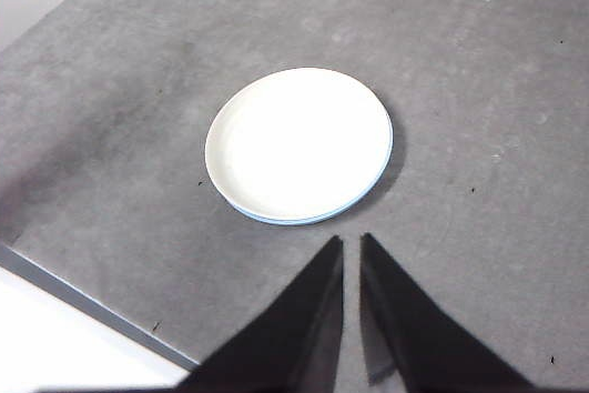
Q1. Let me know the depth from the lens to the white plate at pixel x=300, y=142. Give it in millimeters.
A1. About 561 millimeters.

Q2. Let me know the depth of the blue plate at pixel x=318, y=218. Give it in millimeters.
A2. About 493 millimeters.

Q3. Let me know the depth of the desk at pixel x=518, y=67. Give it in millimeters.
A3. About 592 millimeters.

